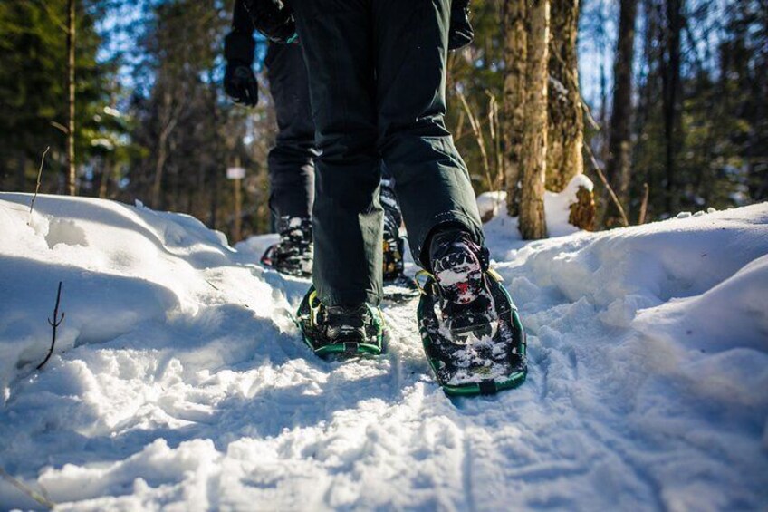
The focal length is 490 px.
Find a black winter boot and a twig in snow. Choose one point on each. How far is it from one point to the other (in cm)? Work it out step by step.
Black winter boot: at (463, 284), depth ≈ 92.8 cm
Twig in snow: at (53, 325), depth ≈ 89.6 cm
Difference across the image ≈ 76.3 cm
Depth difference = 92.8 - 89.6 = 3.2 cm
Total distance = √(difference across the image² + depth difference²) = √(76.3² + 3.2²) = 76.4 cm
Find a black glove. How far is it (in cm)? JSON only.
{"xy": [240, 68], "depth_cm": 167.5}
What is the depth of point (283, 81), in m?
1.759
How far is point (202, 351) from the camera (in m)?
1.038
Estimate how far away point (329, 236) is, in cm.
111.0
